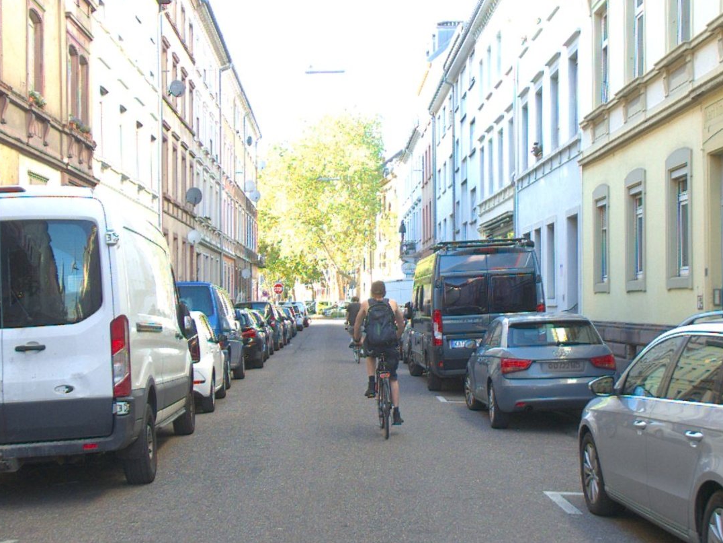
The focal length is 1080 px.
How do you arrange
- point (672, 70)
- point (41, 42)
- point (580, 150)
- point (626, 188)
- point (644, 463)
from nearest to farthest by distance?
point (644, 463), point (672, 70), point (626, 188), point (41, 42), point (580, 150)

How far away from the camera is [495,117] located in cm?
3817

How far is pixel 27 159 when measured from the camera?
21.8 metres

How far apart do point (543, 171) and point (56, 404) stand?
22.6 m

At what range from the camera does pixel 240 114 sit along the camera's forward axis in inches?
2903

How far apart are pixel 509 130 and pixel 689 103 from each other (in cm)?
1806

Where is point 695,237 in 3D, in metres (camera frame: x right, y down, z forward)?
(5.34, -0.52, 17.34)

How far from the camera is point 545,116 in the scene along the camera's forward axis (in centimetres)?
2963

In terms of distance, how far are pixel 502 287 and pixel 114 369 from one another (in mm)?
11101

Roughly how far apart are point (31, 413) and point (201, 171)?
42.9m

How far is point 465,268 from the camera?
19.0 meters

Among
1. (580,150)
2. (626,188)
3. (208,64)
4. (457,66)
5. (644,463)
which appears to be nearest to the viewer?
(644,463)

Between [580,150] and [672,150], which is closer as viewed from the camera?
[672,150]

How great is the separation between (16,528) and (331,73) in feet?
97.0

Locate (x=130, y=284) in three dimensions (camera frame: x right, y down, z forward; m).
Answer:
(-1.94, 0.10, 9.13)

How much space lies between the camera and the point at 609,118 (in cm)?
2268

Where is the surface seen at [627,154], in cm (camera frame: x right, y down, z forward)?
(525, -220, 2146)

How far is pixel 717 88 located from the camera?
16137 millimetres

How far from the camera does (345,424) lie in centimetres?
1392

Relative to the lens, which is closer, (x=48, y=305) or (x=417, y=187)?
(x=48, y=305)

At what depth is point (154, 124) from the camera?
123 feet

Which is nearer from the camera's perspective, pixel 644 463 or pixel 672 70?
pixel 644 463

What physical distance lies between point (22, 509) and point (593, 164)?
17.8 m
